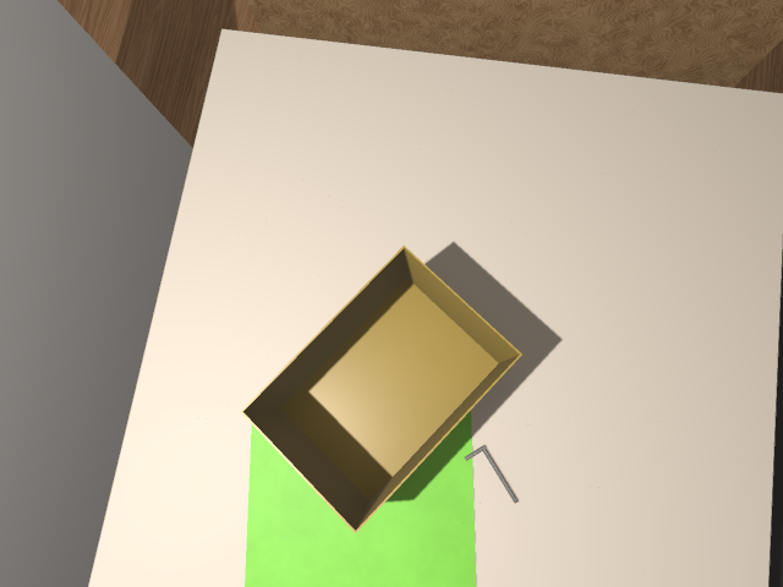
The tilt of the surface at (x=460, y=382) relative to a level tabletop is 0 degrees.
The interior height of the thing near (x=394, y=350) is 132 millimetres.
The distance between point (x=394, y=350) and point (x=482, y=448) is 141 millimetres.
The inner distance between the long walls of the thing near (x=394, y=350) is 139 millimetres.
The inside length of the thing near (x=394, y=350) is 203 millimetres.
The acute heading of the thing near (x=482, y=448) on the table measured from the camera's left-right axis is 59 degrees.
